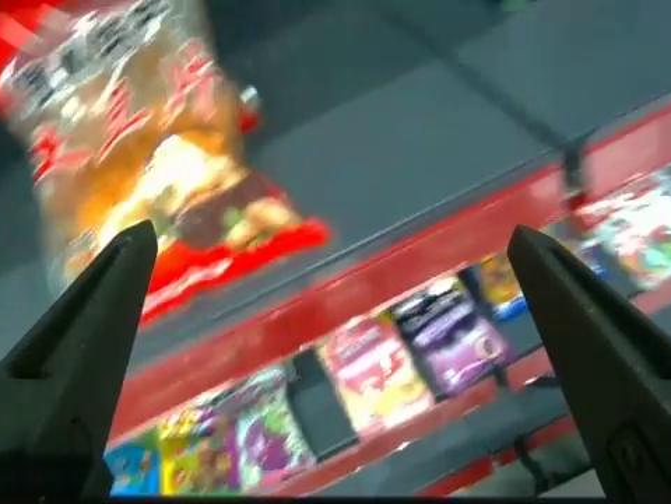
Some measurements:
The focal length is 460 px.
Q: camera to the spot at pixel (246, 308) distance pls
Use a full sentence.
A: The spot at pixel (246, 308) appears at a camera distance of 28.5 centimetres.
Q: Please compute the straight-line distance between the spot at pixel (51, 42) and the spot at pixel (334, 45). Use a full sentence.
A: The direct distance between the spot at pixel (51, 42) and the spot at pixel (334, 45) works out to 24.0 centimetres.
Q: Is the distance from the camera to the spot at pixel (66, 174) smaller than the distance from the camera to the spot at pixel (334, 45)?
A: yep
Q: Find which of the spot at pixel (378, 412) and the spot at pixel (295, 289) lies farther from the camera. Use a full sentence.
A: Comparing the spot at pixel (378, 412) with the spot at pixel (295, 289), the object at greater depth is the spot at pixel (378, 412).
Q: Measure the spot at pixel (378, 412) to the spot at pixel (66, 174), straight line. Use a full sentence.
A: From the spot at pixel (378, 412) to the spot at pixel (66, 174) it is 49.7 centimetres.
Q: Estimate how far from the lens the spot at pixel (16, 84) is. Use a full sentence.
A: The distance between the camera and the spot at pixel (16, 84) comes out to 28.4 centimetres.
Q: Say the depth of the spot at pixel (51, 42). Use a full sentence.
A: By my estimate, the spot at pixel (51, 42) is 28.2 centimetres from the camera.
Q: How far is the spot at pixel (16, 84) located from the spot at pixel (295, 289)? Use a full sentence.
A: The actual distance between the spot at pixel (16, 84) and the spot at pixel (295, 289) is close to 22.5 centimetres.
